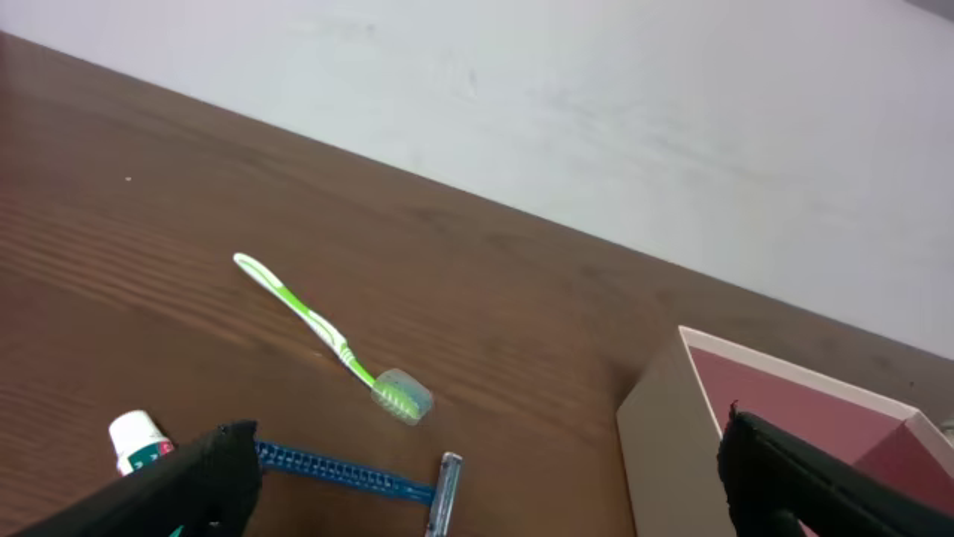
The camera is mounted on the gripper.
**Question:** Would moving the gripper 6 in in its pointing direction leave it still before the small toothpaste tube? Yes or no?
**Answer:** no

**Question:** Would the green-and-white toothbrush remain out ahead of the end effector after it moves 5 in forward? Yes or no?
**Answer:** yes

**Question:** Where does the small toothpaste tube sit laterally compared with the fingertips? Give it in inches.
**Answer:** left: 6.1

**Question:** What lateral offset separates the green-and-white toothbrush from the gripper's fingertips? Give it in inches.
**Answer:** left: 2.0

